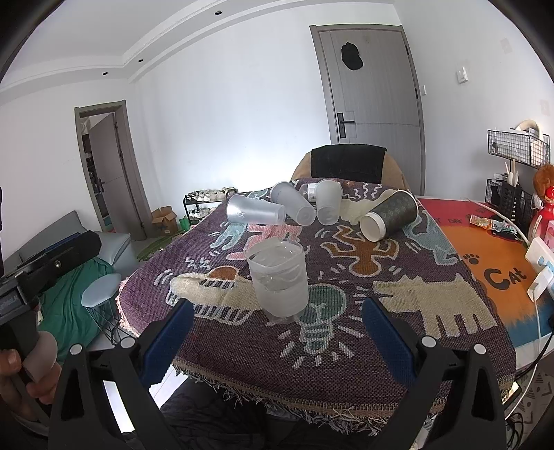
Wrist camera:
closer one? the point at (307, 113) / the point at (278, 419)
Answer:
point at (278, 419)
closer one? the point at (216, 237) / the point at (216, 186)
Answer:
point at (216, 237)
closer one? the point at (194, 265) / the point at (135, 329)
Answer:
point at (135, 329)
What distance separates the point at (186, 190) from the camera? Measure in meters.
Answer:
2.532
